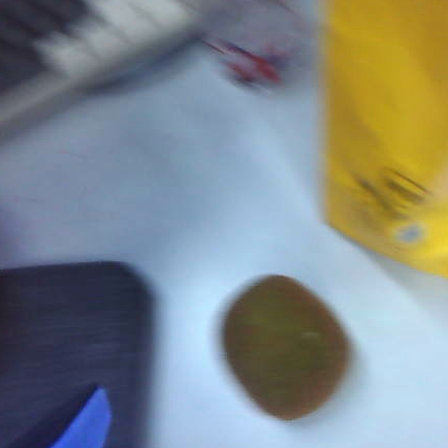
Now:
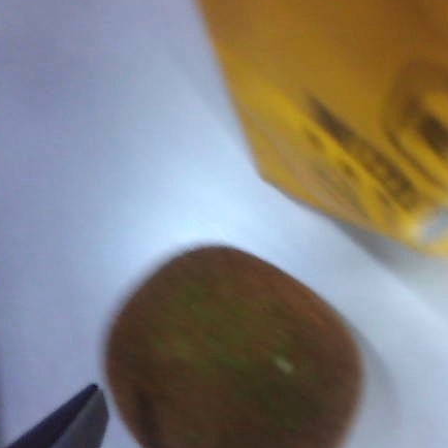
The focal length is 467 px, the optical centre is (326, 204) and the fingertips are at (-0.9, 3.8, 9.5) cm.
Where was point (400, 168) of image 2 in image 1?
[386, 201]
